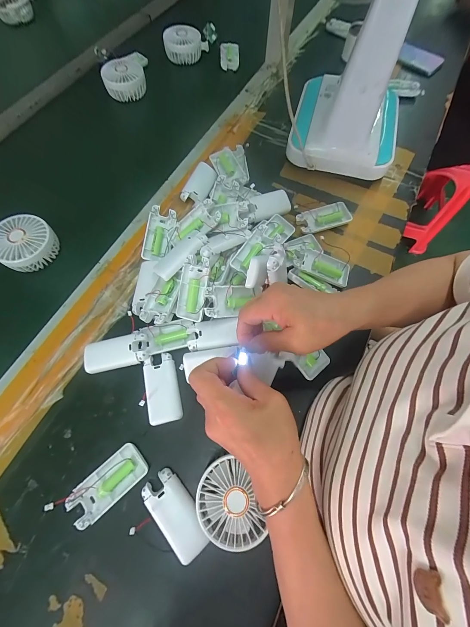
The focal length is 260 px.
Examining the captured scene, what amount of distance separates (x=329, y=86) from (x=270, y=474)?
714 mm

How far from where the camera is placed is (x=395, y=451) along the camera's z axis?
0.182 m

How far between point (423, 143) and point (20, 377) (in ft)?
3.669

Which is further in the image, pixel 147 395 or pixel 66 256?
pixel 66 256

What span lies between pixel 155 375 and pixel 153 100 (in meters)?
0.747

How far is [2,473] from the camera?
0.331m

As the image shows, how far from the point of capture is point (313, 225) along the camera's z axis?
46.7 centimetres

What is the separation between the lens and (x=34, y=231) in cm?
40.5

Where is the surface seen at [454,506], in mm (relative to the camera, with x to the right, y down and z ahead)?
(116, 102, 137)

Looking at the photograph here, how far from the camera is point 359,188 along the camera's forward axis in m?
0.503

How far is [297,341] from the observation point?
0.229 metres

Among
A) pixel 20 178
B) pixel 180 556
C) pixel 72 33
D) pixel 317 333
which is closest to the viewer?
pixel 317 333

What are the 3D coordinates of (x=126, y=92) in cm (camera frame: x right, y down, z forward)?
(-23.6, -48.2, 56.5)

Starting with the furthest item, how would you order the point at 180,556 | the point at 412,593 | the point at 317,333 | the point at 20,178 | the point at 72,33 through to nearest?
the point at 72,33 → the point at 20,178 → the point at 180,556 → the point at 317,333 → the point at 412,593

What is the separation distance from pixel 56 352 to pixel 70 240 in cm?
86.0

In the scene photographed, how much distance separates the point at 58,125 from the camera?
0.764 meters

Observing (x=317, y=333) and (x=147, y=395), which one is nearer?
(x=317, y=333)

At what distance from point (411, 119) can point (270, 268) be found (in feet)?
2.262

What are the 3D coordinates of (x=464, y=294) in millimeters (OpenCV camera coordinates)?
(238, -19, 268)

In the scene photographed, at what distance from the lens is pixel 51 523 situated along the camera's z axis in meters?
0.309

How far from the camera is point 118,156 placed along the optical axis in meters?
0.865

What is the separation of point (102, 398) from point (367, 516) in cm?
33.5

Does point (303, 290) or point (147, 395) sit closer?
point (303, 290)
